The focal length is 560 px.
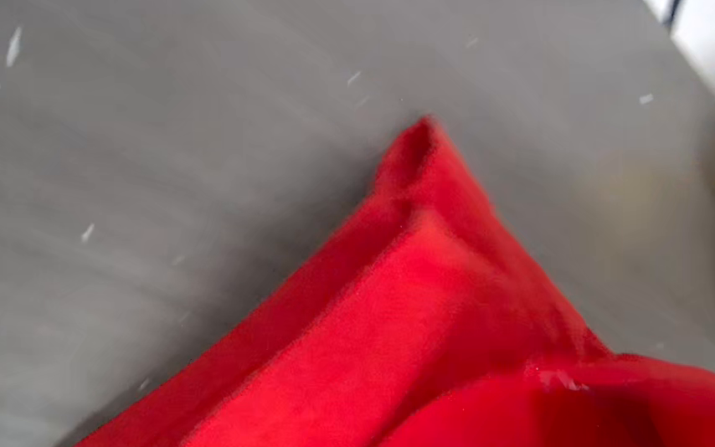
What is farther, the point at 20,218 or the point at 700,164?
the point at 700,164

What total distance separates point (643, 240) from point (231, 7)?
1.376 ft

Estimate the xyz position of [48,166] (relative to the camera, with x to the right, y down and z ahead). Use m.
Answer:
(-0.112, -0.020, 0.195)

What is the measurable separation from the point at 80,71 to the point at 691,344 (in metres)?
0.573

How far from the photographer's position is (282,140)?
0.870 feet

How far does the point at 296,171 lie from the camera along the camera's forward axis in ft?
0.884

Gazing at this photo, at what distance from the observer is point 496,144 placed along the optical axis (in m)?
0.381

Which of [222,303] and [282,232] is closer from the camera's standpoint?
[222,303]

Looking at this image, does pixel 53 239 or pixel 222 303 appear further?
pixel 222 303

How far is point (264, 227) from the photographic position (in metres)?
0.255

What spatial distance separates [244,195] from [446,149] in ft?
0.406

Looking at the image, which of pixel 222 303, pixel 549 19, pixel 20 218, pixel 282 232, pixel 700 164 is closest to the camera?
pixel 20 218

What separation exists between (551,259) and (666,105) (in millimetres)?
273

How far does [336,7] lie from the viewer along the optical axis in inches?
11.66

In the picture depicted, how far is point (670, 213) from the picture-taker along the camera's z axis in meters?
0.559

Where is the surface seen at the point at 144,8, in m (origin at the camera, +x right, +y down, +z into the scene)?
(-0.089, -0.083, 0.224)

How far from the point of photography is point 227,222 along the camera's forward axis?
0.242 m

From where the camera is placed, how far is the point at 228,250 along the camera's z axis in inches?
9.52

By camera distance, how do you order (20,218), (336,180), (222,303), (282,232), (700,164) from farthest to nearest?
(700,164) > (336,180) > (282,232) > (222,303) > (20,218)

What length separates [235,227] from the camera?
0.245 metres

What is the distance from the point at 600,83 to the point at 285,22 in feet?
1.073

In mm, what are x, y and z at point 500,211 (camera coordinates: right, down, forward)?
(92, -8, 376)

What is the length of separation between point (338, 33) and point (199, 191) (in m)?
0.117
